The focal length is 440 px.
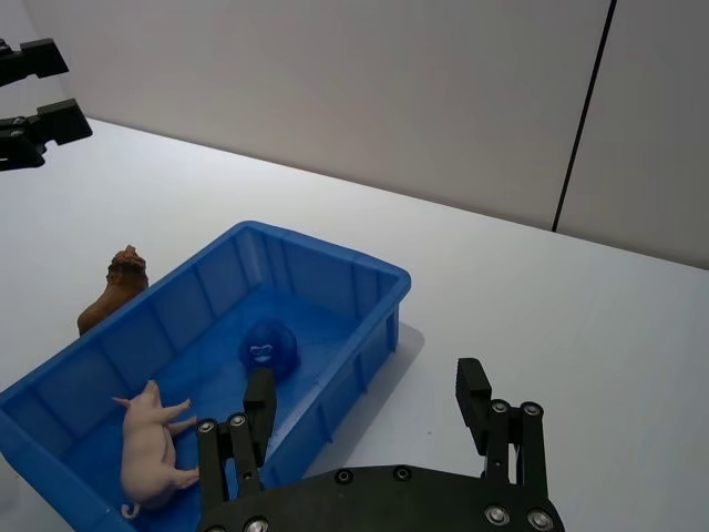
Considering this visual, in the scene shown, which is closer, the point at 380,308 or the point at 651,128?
the point at 380,308

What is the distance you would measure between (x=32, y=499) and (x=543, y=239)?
49.6 centimetres

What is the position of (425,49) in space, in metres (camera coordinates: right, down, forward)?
(0.077, -0.228, 0.454)

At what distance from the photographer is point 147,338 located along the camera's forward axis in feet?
1.132

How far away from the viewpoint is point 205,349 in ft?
1.244

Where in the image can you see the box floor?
[216,366]

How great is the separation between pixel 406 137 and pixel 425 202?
82 mm

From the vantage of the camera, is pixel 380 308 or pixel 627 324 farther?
pixel 627 324

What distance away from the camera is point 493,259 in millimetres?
453

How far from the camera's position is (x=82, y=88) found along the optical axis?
0.819 m

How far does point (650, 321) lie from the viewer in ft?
1.225

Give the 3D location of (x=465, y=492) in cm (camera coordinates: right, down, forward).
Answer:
(2.8, 5.5, 10.5)

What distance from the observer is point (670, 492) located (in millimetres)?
268

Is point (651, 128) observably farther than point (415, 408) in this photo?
Yes

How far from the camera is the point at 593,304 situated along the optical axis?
0.394 meters

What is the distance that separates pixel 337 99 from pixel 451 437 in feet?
1.376

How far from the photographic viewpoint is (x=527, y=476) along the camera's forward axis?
129mm

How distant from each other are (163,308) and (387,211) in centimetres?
28.8

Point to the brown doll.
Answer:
(112,290)
